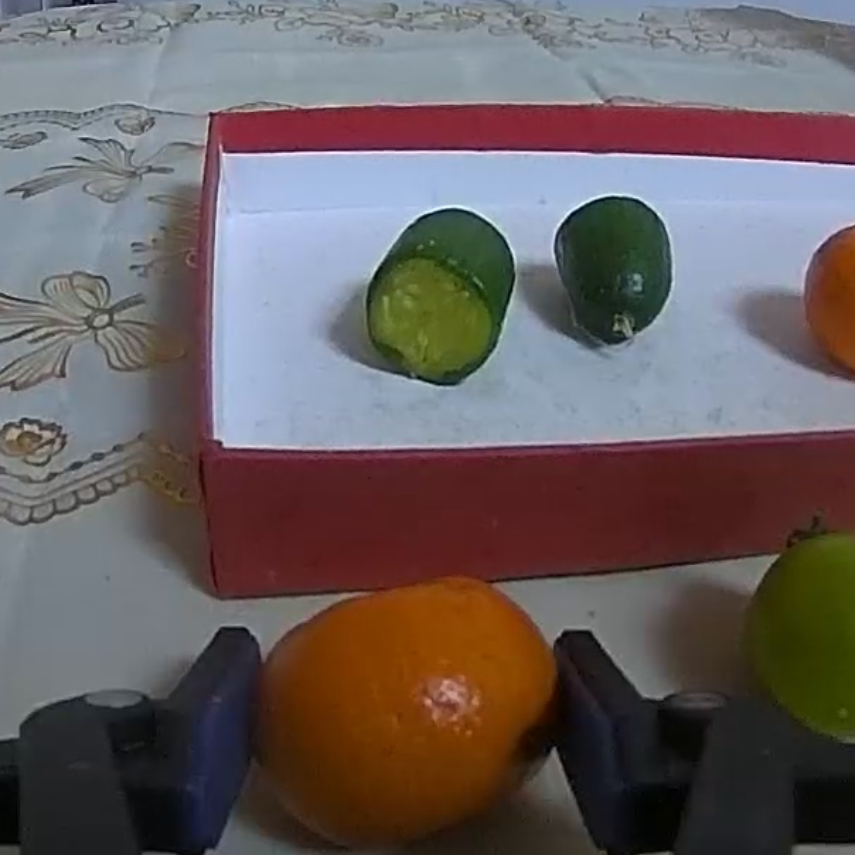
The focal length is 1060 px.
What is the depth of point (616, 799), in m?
0.100
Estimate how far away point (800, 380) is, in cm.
26.8
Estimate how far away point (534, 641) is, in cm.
13.4
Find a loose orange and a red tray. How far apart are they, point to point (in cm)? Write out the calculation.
Loose orange: at (405, 704), depth ≈ 12.2 cm
Red tray: at (738, 498), depth ≈ 19.4 cm
Gap in the image plane ≈ 6.5 cm
Depth gap = 19.4 - 12.2 = 7.2 cm
Total distance = √(gap in the image plane² + depth gap²) = √(6.5² + 7.2²) = 9.7 cm
